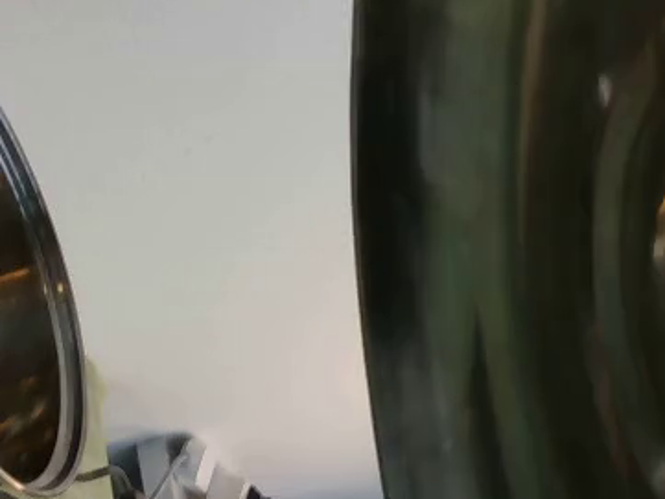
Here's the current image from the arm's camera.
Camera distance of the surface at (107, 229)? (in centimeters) About 84.3 cm.
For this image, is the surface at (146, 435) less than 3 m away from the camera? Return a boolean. true
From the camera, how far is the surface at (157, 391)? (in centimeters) I'd say 111.4 cm.
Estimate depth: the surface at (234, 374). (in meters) Close to 1.135 m.
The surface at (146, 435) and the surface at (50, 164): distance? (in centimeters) Around 52.0 cm, point to point.
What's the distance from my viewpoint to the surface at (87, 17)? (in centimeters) I'd estimate 65.9 cm.
